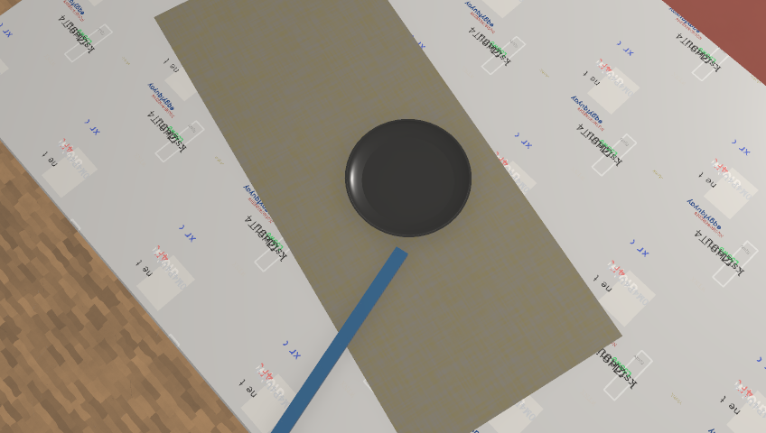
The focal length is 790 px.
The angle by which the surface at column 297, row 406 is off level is 1°.
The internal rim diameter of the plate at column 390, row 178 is 13.0 centimeters.
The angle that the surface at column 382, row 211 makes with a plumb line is 88°.
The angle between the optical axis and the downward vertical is 18°.
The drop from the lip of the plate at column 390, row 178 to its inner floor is 1.0 centimeters.
